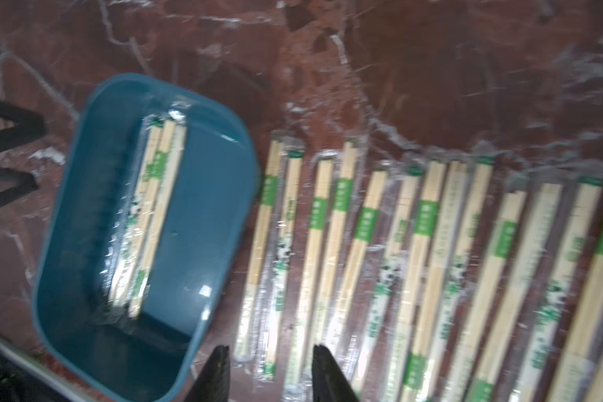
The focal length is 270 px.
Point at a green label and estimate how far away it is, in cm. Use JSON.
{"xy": [365, 226], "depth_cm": 23.2}
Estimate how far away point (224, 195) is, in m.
0.26
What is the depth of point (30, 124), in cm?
18.0
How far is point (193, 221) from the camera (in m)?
0.27
